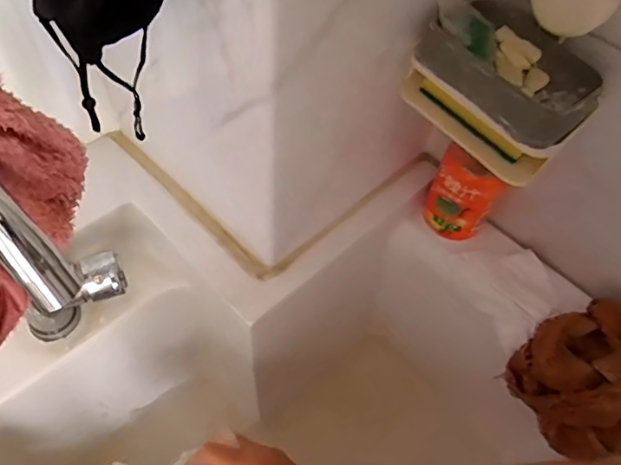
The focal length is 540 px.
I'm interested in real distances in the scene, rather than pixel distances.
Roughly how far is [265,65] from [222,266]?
23.2 centimetres

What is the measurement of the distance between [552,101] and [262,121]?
8.37 inches

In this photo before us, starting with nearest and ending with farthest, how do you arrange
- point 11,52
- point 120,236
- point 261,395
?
1. point 11,52
2. point 120,236
3. point 261,395

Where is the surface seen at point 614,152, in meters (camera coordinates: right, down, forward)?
(0.244, -0.064, 0.451)

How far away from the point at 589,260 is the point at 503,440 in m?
0.240

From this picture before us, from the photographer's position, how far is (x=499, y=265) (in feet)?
1.808

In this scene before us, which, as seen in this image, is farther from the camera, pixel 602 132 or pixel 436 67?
pixel 602 132

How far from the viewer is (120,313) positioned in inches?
20.41

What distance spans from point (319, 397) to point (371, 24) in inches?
16.75

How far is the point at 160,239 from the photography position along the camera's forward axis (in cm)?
53.8

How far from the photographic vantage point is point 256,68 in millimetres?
335

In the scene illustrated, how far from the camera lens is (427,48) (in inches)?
15.93

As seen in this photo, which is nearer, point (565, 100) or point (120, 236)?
point (565, 100)

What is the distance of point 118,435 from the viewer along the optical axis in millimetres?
622

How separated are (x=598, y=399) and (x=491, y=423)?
20.1 cm

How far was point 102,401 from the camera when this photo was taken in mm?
539

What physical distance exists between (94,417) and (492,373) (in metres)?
0.440

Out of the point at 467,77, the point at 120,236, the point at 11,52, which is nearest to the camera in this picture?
the point at 467,77

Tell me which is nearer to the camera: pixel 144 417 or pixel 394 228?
pixel 394 228

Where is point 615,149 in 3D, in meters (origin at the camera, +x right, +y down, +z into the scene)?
(0.244, -0.067, 0.450)

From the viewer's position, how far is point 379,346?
2.193 feet

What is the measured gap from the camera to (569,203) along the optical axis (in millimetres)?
506

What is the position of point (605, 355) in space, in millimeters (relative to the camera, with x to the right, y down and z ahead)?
(251, 106, 475)
